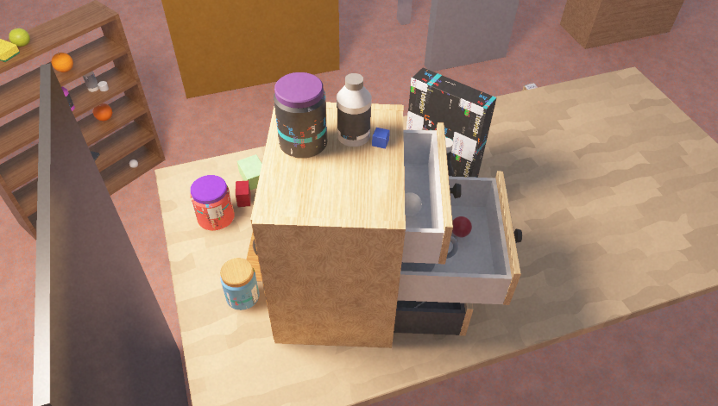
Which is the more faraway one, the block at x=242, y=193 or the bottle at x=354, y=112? The block
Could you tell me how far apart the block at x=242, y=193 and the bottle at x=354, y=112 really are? 0.53 m
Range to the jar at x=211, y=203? 1.31 m
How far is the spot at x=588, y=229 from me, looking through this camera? 1.40 m
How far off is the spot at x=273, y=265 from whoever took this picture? 0.99 m
